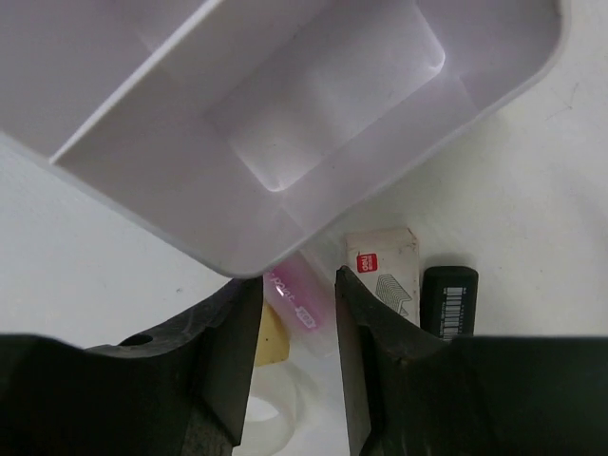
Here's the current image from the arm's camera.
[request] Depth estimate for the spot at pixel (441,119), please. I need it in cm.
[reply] 9.3 cm
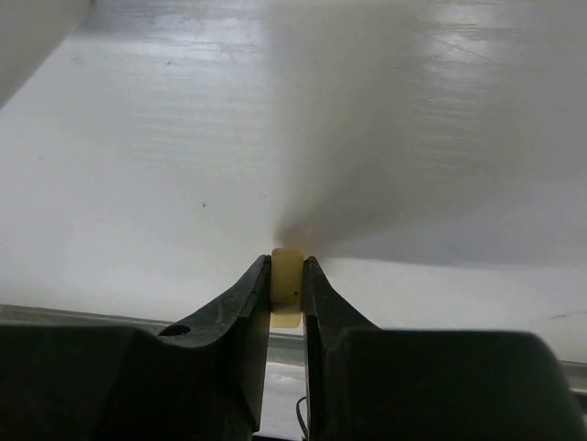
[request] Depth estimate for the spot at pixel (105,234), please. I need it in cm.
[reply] 16.7 cm
